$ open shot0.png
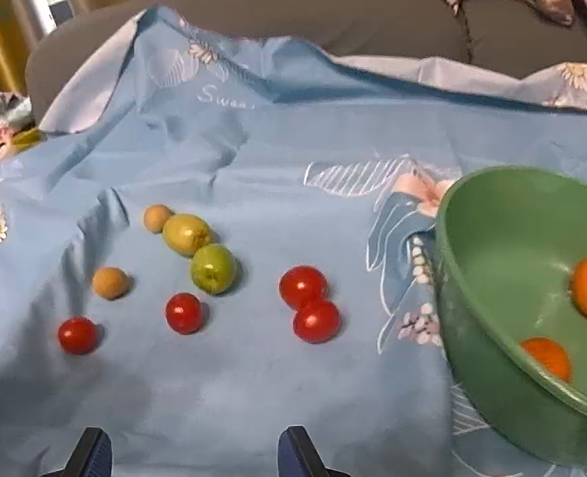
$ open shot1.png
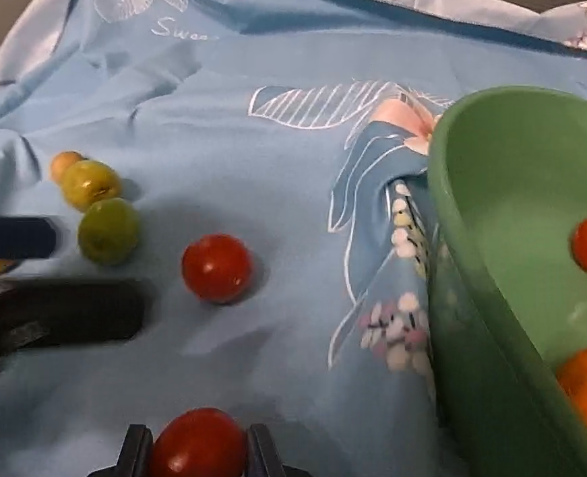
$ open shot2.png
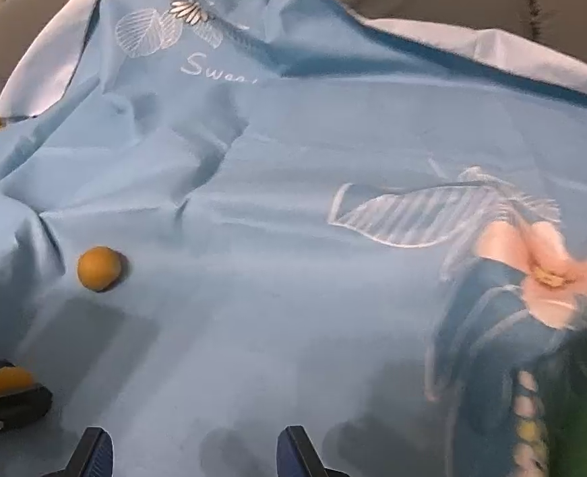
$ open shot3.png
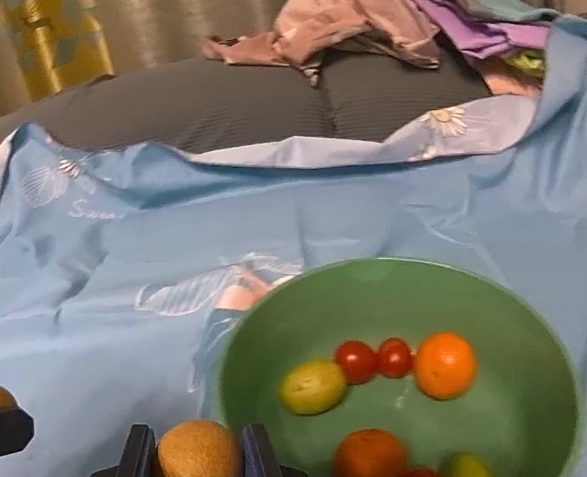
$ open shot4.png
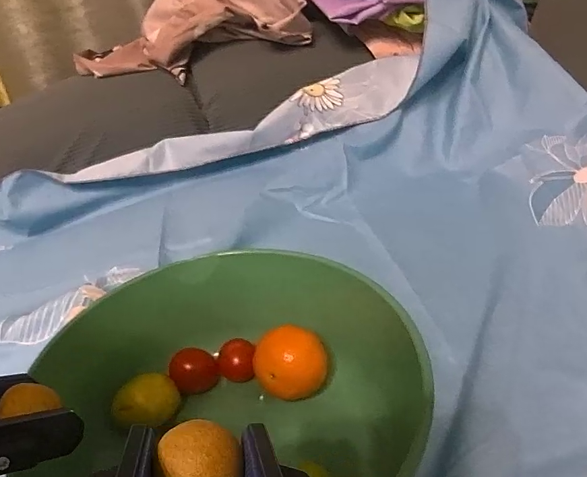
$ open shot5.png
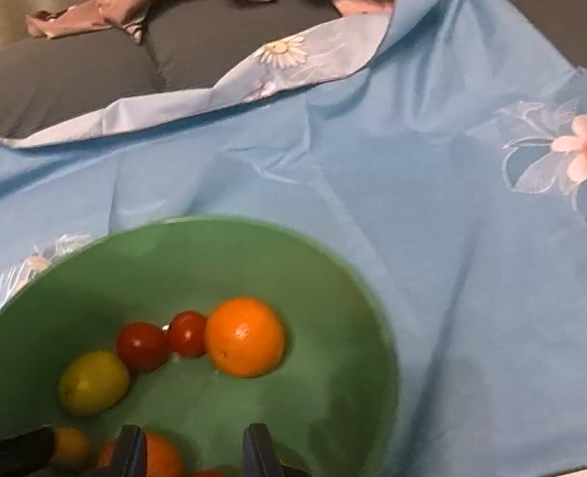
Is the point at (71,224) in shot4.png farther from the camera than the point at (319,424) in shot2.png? Yes.
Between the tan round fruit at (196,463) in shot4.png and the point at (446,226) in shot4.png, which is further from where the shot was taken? The point at (446,226) in shot4.png.
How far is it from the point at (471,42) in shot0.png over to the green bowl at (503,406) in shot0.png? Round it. About 22 in.
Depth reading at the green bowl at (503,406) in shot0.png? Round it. About 7 in.
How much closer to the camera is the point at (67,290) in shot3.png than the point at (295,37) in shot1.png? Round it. 3 in.
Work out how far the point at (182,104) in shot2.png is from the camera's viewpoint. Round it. About 15 in.
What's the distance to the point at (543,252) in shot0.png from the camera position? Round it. About 11 in.
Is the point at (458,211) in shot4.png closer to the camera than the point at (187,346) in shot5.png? No.
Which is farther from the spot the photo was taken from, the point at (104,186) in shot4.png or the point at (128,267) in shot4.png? The point at (104,186) in shot4.png.
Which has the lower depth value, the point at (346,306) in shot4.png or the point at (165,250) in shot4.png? The point at (346,306) in shot4.png.
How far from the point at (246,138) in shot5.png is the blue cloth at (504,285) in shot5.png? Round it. About 11 in.
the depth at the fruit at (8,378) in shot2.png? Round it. About 6 in.
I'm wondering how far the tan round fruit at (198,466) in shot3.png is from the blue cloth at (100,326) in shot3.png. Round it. About 12 in.
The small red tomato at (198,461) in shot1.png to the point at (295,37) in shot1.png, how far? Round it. About 18 in.
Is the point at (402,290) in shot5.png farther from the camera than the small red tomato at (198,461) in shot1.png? Yes.
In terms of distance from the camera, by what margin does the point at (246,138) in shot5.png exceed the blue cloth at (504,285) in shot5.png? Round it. About 5 in.
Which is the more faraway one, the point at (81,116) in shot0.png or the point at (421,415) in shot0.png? The point at (81,116) in shot0.png.
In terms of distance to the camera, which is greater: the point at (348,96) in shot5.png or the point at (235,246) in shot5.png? The point at (348,96) in shot5.png.
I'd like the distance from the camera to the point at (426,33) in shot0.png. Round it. About 22 in.
